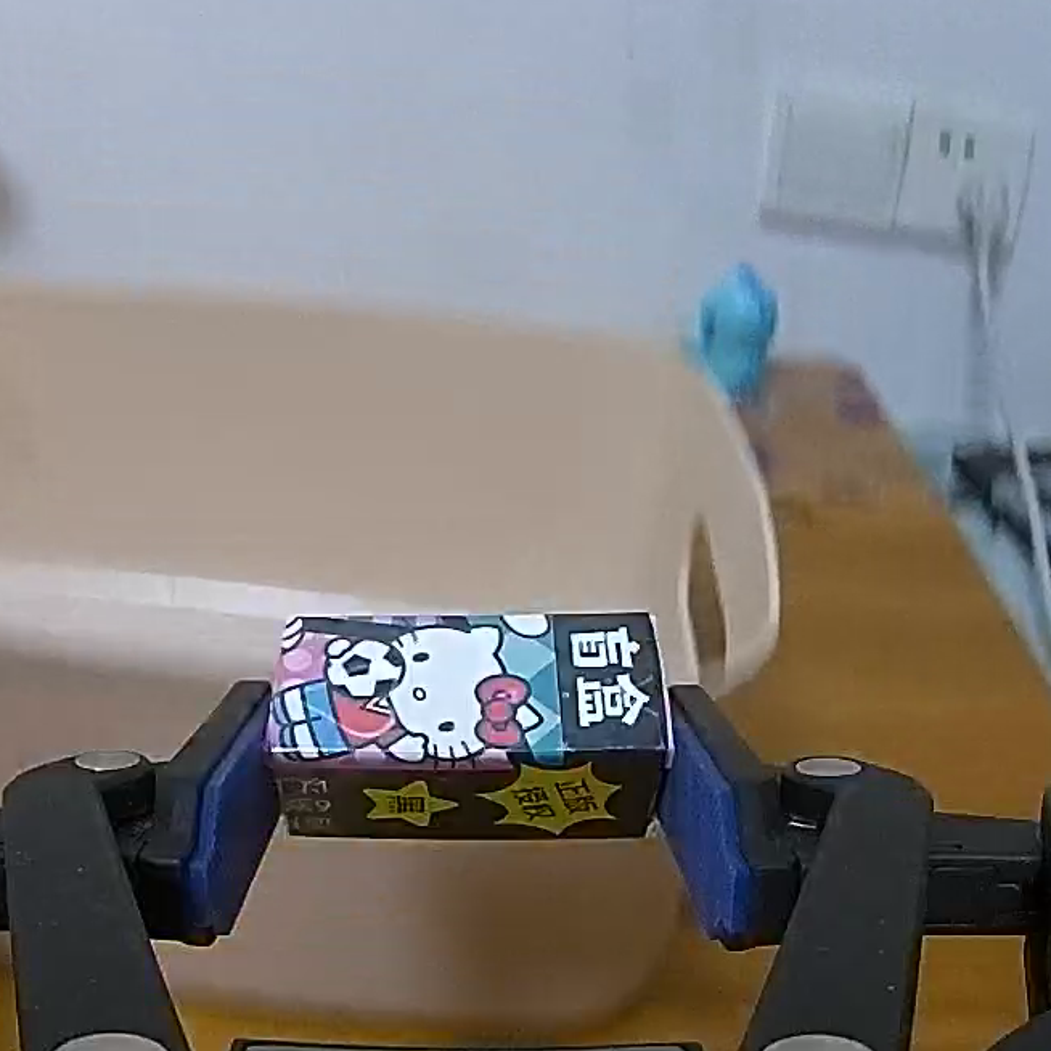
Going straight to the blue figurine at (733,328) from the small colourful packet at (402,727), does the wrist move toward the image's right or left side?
right
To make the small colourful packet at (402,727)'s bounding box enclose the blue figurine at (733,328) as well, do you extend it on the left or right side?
right
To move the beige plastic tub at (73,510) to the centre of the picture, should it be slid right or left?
right
